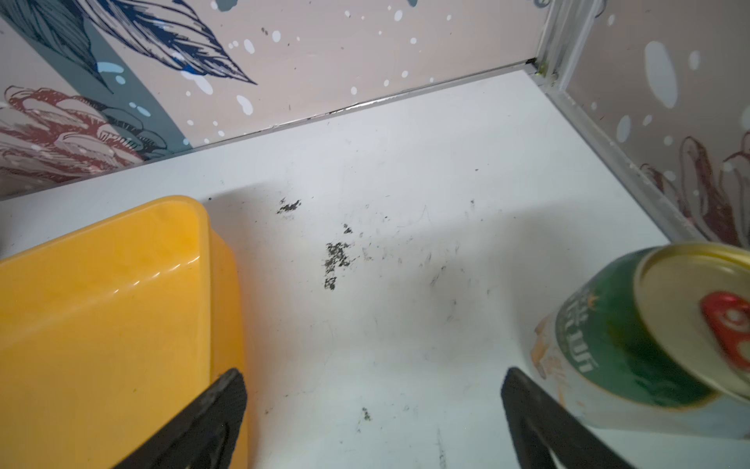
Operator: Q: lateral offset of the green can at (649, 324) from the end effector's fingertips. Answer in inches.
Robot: 3.8 in right
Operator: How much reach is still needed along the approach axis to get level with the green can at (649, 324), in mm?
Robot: ~6 mm
